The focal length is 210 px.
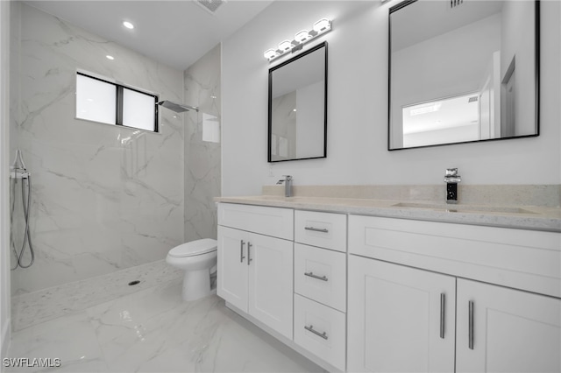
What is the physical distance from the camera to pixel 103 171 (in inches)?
95.3

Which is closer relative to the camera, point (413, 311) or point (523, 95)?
point (413, 311)

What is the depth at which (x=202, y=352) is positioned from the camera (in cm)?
130

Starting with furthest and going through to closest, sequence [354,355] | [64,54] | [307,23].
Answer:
[64,54] → [307,23] → [354,355]

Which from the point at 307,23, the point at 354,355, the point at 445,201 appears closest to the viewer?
the point at 354,355

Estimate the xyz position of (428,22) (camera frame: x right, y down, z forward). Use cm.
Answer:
(89, -99, 129)

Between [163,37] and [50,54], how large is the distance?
1.06 meters

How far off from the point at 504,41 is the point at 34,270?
3865mm

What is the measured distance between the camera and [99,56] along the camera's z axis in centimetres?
240

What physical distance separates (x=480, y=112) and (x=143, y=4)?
2.84 m

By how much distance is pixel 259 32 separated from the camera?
2.15m

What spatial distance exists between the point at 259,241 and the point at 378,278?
2.36ft

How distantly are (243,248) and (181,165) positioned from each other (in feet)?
7.04

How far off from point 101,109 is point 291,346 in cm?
308

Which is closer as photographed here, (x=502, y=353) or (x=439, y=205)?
(x=502, y=353)

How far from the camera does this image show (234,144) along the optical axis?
240cm

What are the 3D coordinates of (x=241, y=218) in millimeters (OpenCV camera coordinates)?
(-274, 224, 1500)

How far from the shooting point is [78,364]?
1.21m

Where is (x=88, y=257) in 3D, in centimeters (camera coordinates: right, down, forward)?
(-207, 77, 231)

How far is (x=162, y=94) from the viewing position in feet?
9.57

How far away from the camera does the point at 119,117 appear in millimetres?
2615

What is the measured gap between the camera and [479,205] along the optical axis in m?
1.06
